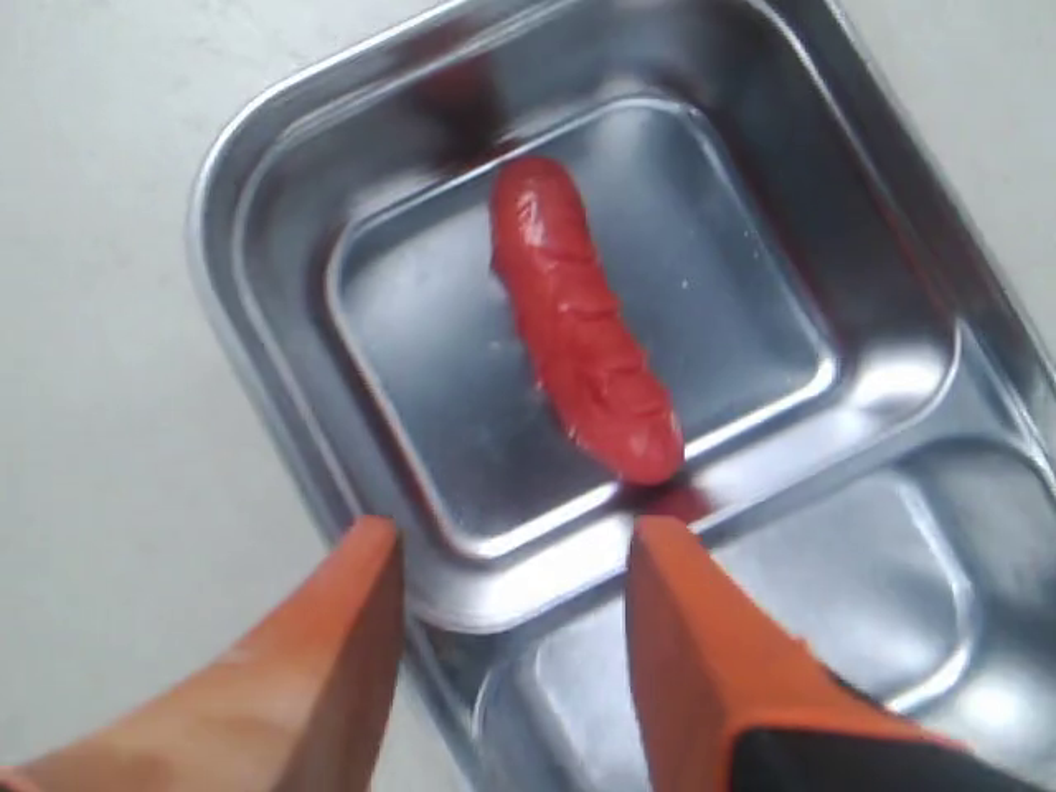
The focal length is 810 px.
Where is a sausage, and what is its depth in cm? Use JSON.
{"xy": [614, 408], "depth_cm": 20.6}
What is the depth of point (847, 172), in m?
0.193
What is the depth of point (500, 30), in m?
0.188
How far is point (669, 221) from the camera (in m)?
0.235
